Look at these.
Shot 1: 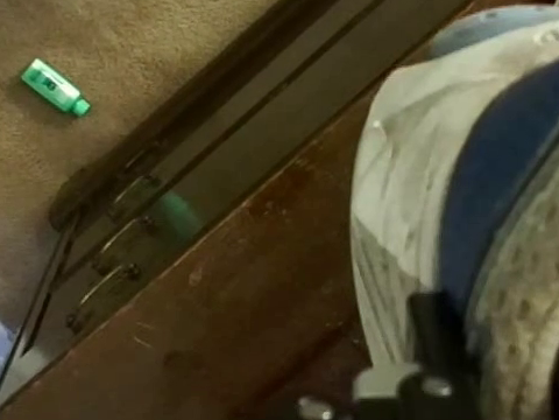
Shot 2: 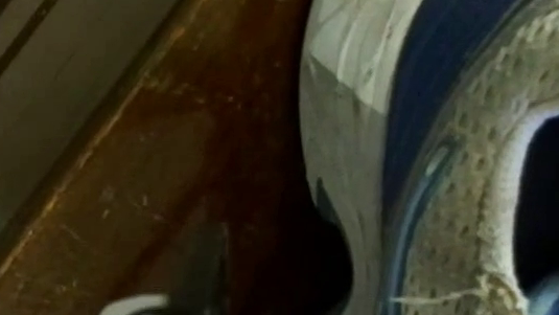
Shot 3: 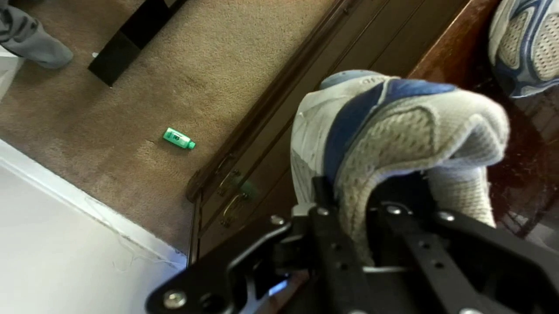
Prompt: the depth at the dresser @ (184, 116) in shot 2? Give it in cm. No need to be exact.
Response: 22

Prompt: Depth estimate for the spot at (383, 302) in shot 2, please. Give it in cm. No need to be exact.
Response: 19

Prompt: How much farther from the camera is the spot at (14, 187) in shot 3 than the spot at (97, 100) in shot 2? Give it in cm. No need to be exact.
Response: 63

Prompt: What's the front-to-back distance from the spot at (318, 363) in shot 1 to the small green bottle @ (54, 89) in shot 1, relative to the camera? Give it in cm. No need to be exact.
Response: 67

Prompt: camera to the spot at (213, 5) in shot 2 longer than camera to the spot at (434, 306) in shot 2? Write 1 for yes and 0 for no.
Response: 1

